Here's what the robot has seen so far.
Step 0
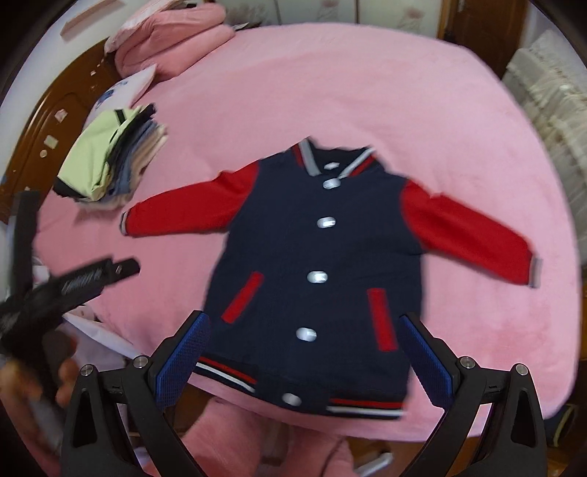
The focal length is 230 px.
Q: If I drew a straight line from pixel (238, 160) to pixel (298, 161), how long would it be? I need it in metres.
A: 0.163 m
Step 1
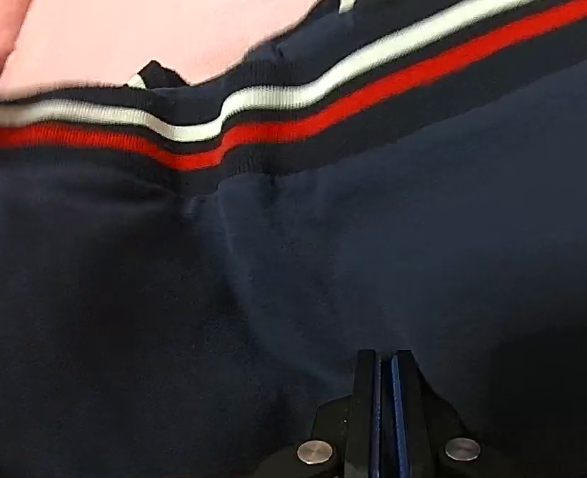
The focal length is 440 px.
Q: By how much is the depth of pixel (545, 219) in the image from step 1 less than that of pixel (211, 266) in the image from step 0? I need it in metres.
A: 0.305 m
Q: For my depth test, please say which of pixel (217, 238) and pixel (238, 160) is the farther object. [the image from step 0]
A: pixel (238, 160)
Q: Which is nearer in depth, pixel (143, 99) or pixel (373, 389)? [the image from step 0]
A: pixel (373, 389)
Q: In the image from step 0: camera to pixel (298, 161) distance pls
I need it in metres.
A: 0.443 m
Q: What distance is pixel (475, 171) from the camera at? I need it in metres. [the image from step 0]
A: 0.424 m
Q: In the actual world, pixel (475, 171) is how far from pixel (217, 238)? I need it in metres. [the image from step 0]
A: 0.657 m
